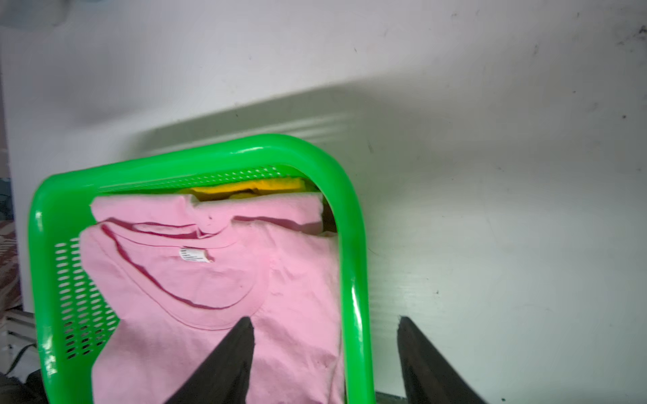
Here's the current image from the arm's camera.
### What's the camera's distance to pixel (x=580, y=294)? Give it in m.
0.172

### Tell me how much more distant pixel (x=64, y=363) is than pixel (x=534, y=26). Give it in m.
0.072

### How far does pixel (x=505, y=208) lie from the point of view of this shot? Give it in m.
0.184

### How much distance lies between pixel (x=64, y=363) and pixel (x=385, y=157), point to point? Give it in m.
0.394

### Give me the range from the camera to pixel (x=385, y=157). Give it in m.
0.212

